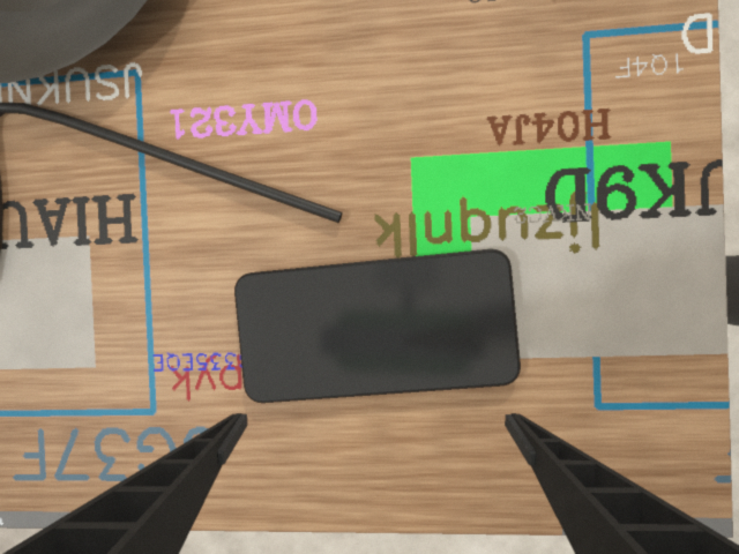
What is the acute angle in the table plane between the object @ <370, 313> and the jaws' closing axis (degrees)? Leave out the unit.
5
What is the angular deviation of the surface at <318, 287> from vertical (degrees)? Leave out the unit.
90
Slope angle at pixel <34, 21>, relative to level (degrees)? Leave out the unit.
20
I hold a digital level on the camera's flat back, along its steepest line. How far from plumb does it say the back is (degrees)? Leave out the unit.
85
